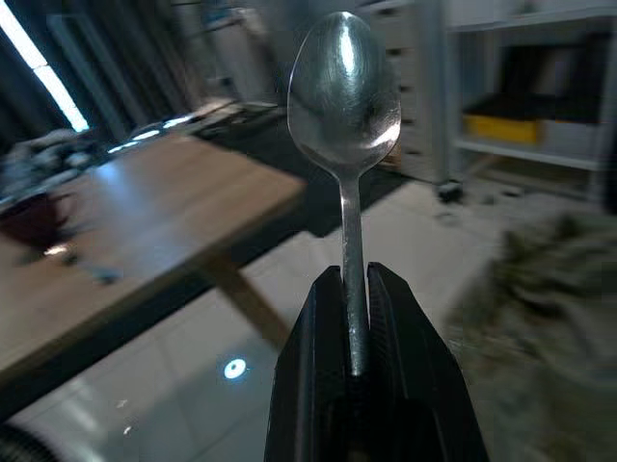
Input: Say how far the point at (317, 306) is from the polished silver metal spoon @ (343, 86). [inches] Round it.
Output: 3
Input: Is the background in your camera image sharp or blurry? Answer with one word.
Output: Blurry
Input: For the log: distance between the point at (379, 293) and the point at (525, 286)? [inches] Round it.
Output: 22
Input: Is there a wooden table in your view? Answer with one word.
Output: Yes
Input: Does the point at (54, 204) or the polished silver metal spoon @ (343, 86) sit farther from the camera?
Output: point at (54, 204)
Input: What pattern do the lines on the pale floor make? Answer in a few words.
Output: A grid of tiles
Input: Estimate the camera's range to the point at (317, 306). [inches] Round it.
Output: 3
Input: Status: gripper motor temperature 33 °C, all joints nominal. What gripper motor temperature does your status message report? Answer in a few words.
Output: 33 °C
